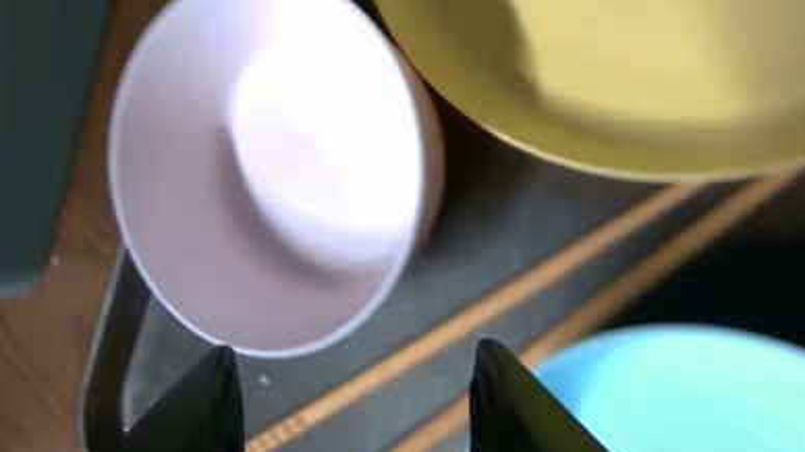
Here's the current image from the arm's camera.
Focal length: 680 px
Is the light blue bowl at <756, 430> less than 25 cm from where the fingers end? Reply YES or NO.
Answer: YES
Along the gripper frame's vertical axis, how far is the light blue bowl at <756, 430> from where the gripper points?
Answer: down: 7.3 cm
